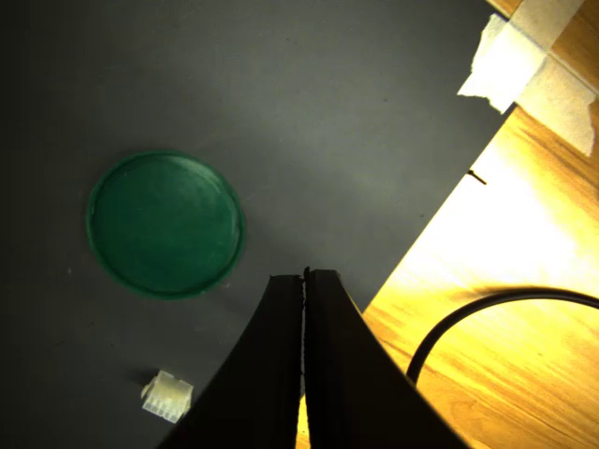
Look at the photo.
What is the distance between the camera and the point at (274, 225)? [m] Round it. Tell me briefly.
Roughly 0.31 m.
distance camera the point at (576, 84)
[m] Round it. Tell me briefly.
Looks like 0.32 m.
What's the depth to the small white terminal at pixel (167, 396)? [m] Round it. Tell me briefly.
Approximately 0.33 m.
Compute the depth of the point at (584, 183) in camera coordinates. [m] Round it. Tell me briefly.
Roughly 0.34 m.
Which of these two is further from the camera: the point at (430, 388), the point at (261, 55)? Tell me briefly.
The point at (430, 388), I'd say.
Does the point at (442, 244) fall at a range of less than 0.2 m from the camera? True or false?
false
Quick one: depth of the point at (551, 148)? [m] Round it. Answer in a sentence.
The depth is 0.33 m.
